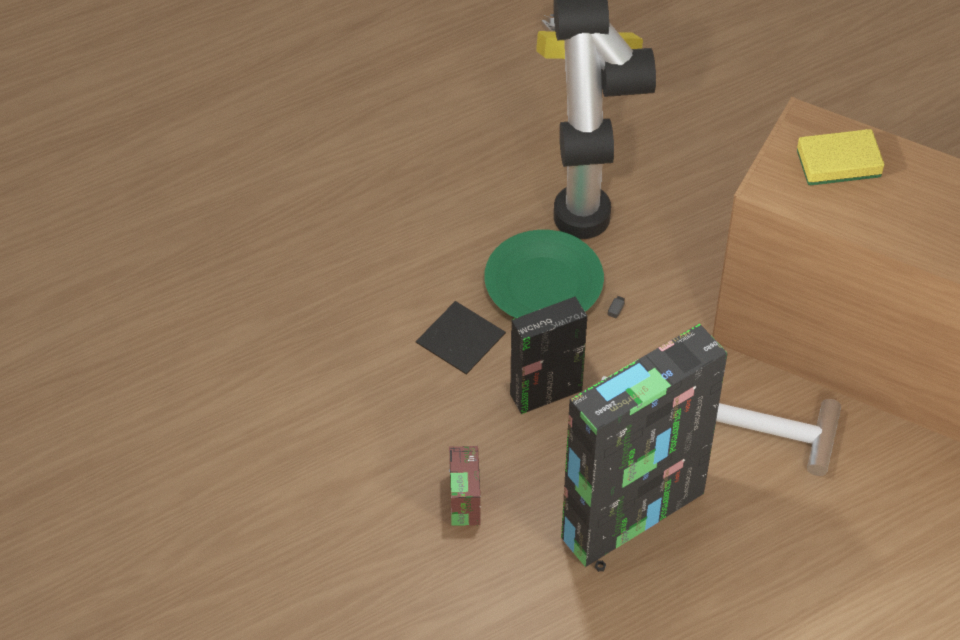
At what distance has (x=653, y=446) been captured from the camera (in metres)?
2.472

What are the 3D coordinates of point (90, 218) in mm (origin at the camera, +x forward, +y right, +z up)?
(2958, -575, 150)

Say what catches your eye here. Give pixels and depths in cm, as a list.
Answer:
- sponge [840,157]: 257.8 cm
- box [465,486]: 259.7 cm

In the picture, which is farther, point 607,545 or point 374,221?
point 374,221

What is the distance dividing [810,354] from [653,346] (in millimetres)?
223

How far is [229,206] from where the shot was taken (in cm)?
297.1

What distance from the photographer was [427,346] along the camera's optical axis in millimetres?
2814

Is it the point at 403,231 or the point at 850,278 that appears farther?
the point at 403,231

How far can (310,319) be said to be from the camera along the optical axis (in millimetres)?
2847

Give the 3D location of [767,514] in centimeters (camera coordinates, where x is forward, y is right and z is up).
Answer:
(265.4, 38.1, -25.7)

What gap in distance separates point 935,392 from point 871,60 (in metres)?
0.695

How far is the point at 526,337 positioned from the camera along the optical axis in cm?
261.1

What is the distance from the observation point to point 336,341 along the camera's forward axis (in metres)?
2.824

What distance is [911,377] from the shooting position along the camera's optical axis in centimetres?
266.9

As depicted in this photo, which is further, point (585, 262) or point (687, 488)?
point (585, 262)

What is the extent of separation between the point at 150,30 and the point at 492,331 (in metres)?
0.806

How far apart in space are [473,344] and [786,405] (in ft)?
1.452

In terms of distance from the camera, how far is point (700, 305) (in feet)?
9.385
